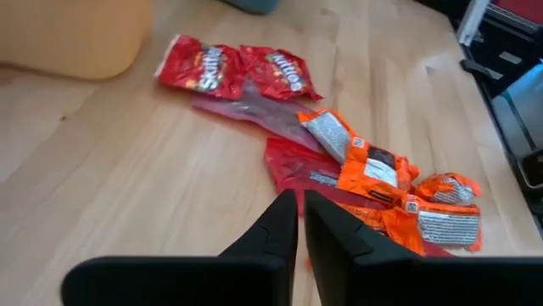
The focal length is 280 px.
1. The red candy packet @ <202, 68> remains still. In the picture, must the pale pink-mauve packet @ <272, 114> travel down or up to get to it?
up
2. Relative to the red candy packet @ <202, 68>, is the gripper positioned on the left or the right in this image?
right
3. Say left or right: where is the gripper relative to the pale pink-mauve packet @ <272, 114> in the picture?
right
